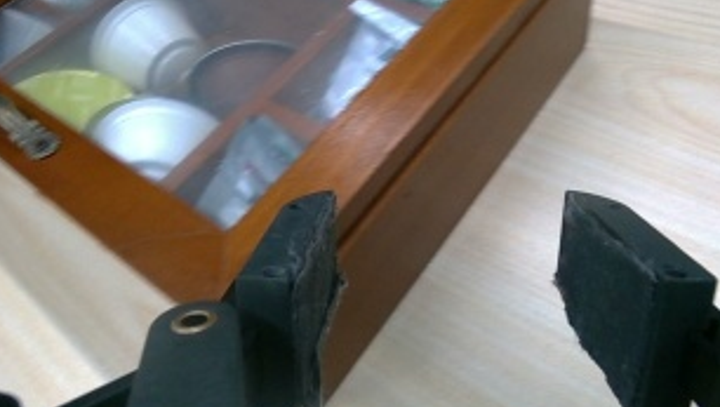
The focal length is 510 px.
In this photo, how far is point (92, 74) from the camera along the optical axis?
0.701 feet

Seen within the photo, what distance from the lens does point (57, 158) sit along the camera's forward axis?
170 mm

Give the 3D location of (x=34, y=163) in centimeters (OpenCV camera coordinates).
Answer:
(-10.4, -1.3, 17.2)

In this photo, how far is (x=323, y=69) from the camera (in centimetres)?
18.0

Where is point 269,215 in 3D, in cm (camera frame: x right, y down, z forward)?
(-2.3, 0.3, 13.4)

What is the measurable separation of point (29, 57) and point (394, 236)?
0.614ft

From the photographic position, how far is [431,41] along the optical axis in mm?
158

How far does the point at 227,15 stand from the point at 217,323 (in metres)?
0.180

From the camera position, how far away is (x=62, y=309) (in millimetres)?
218

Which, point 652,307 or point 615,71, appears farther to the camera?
point 615,71

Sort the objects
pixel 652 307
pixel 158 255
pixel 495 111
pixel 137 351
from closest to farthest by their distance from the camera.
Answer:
pixel 652 307, pixel 158 255, pixel 495 111, pixel 137 351

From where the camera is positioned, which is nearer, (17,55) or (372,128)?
(372,128)

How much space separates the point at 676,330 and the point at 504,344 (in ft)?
0.327

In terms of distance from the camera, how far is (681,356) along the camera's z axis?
0.222 ft

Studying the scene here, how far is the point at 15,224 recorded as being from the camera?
0.254 metres

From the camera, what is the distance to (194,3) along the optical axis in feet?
0.748

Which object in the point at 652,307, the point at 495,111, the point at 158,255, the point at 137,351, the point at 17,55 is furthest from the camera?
the point at 17,55

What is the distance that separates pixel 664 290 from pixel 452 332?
10.9cm

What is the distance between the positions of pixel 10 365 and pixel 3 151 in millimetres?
85

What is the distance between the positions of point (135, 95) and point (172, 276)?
9.6 centimetres

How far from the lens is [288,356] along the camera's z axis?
0.239 ft

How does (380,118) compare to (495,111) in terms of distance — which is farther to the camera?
(495,111)

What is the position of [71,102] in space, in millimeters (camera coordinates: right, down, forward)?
(-109, -39, 204)
